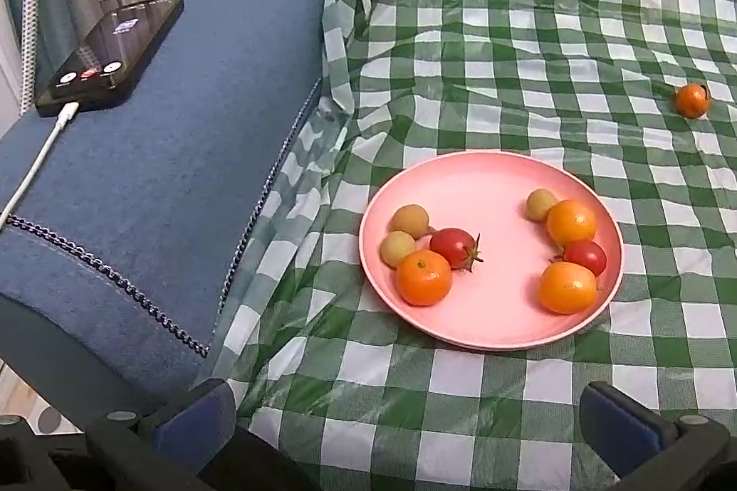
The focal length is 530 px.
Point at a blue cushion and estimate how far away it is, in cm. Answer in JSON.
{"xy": [113, 258], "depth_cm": 24.6}
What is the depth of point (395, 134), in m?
0.485
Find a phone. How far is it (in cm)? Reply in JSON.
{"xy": [105, 65], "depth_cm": 30.4}
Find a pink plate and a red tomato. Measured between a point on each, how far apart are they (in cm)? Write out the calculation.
Pink plate: at (473, 191), depth ≈ 44.0 cm
Red tomato: at (453, 245), depth ≈ 37.6 cm
Difference across the image ≈ 5.2 cm
Depth difference = 44.0 - 37.6 = 6.4 cm
Straight-line distance = √(difference across the image² + depth difference²) = √(5.2² + 6.4²) = 8.2 cm
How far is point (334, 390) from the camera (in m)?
0.329
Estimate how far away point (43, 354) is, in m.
0.244
